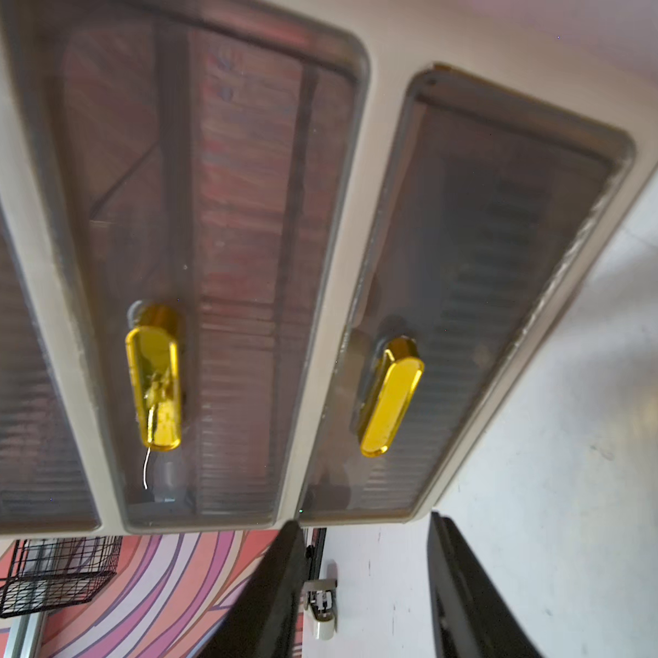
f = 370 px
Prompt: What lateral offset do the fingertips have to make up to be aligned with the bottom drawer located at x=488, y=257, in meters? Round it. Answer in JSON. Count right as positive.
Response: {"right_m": 0.04}

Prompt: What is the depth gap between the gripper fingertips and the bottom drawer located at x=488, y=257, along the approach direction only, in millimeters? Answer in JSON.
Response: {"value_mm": 51}

